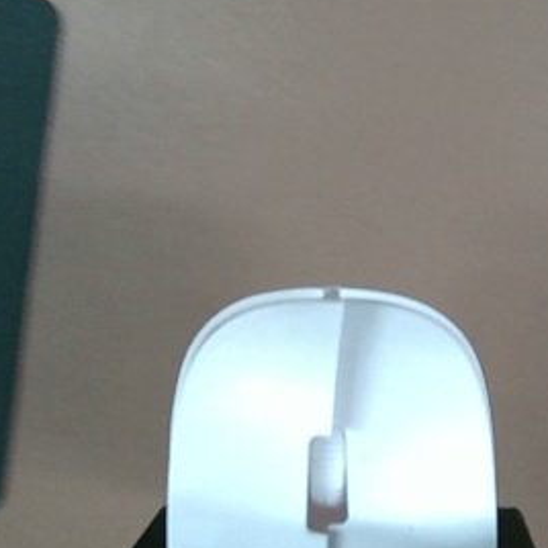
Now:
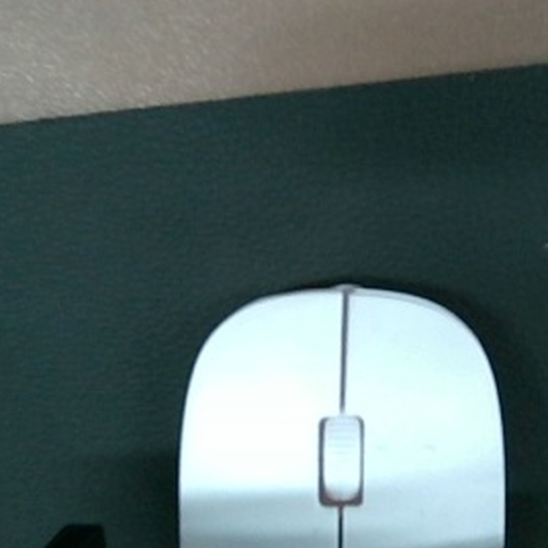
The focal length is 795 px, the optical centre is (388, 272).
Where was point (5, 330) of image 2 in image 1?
out of view
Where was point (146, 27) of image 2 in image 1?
out of view
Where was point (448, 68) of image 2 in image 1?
out of view
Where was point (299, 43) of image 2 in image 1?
out of view
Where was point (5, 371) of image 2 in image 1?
out of view
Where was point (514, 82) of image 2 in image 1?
out of view
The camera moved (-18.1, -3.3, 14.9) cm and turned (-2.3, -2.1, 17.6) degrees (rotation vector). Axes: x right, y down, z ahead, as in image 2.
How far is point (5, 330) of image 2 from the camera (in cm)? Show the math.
Same point in image 1: out of view, so can't triangulate
Depth by eye ≈ 15.5 cm
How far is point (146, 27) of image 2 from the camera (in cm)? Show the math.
Same point in image 1: out of view, so can't triangulate
Depth by eye ≈ 14.2 cm
